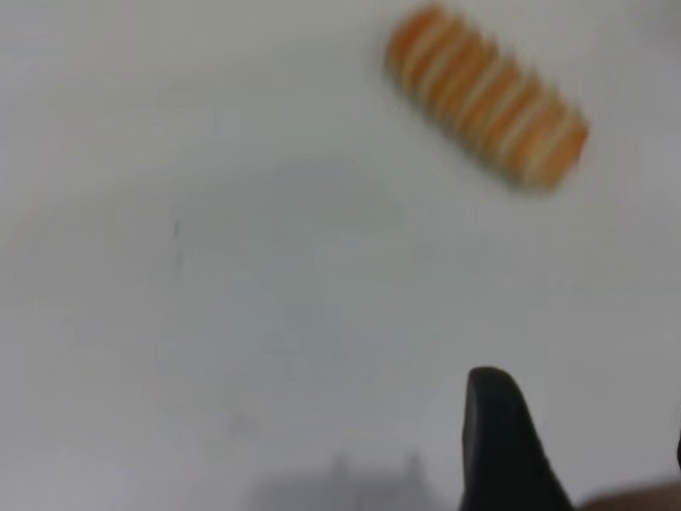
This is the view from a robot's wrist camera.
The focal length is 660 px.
(1) The spot at pixel x=436, y=405 from the bread at pixel x=488, y=97, distance, in cm? Round it. Format: JSON
Solution: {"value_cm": 18}
(2) Which sits further from the lens, the bread at pixel x=488, y=97 or the spot at pixel x=564, y=39? Format: JSON
Solution: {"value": "spot at pixel x=564, y=39"}
(3) Seen from the camera, which is farther off, the spot at pixel x=67, y=238 or the spot at pixel x=617, y=484? Format: JSON
Solution: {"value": "spot at pixel x=67, y=238"}
(4) What is the distance between the spot at pixel x=180, y=198 and the spot at pixel x=240, y=299, measured point to point, in cm? Round it. Format: JSON
Solution: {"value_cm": 8}
(5) Estimate the distance from the camera to the spot at pixel x=436, y=405. (Unit: cm) Round it. Format: JSON
Solution: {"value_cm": 37}
